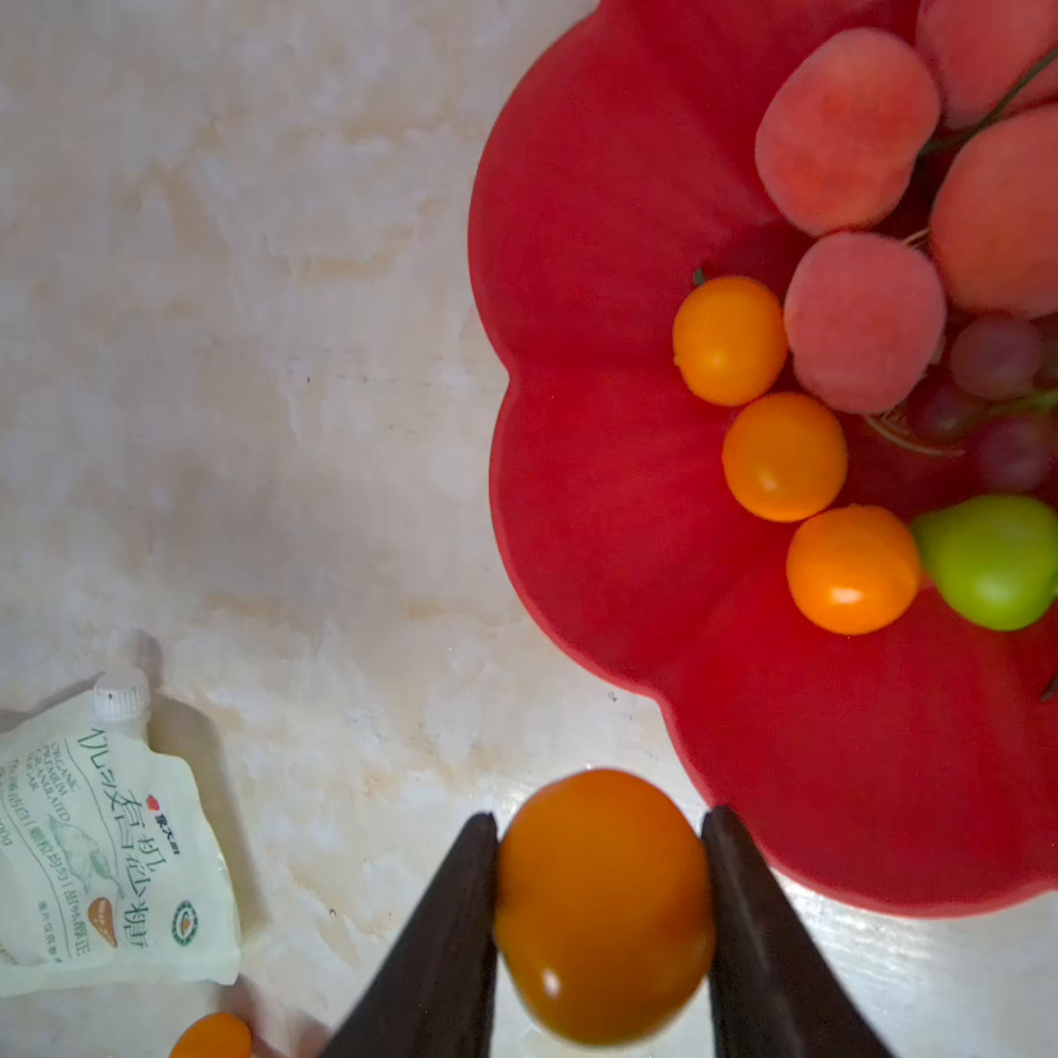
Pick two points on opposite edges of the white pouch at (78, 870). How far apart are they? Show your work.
True size ≈ 13.6 cm
Edge pixels: (13, 730), (130, 981)
Size in pixels = √((130 − 13)² + (981 − 730)²) = 277 px
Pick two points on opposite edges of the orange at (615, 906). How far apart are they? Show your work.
True size ≈ 2.9 cm
Edge pixels: (496, 919), (710, 896)
Size in pixels = √((710 − 496)² + (919 − 896)²) = 215 px
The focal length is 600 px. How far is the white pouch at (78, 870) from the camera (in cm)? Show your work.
Depth = focal length × true size / size in pixels = 600 × 13.6 / 277 = 29.5 cm
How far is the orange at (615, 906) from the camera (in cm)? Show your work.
Depth = focal length × true size / size in pixels = 600 × 2.9 / 215 = 8.1 cm
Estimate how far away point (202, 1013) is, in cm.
29.2
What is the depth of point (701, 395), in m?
0.167
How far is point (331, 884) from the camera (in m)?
0.258
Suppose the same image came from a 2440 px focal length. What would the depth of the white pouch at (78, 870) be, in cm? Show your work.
Depth = focal length × true size / size in pixels = 2440 × 13.6 / 277 = 119.8 cm
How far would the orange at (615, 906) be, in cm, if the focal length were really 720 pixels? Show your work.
Depth = focal length × true size / size in pixels = 720 × 2.9 / 215 = 9.7 cm
